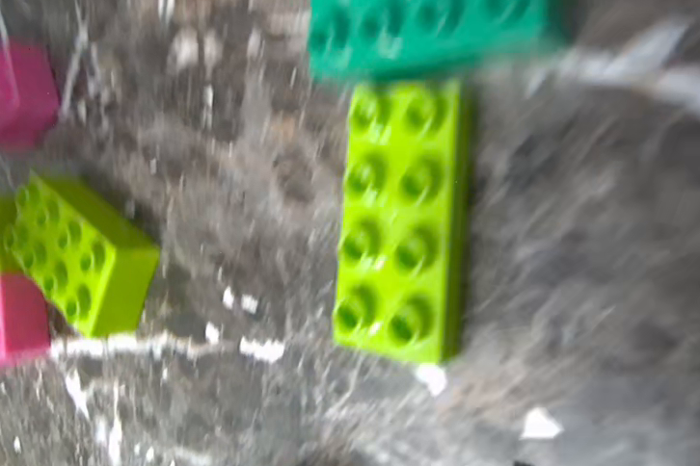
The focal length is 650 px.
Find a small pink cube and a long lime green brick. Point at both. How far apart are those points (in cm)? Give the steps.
Small pink cube: pixel (13, 84), depth: about 26.9 cm
Long lime green brick: pixel (406, 152), depth: about 16.4 cm
Difference across the image: about 15.4 cm
Depth difference = 26.9 - 16.4 = 10.5 cm
Distance = sqrt(difference across the image^2 + depth difference^2) = sqrt(15.4^2 + 10.5^2) = 18.6 cm
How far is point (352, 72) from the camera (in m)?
0.171
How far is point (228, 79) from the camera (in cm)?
22.1
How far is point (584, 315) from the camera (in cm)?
14.5
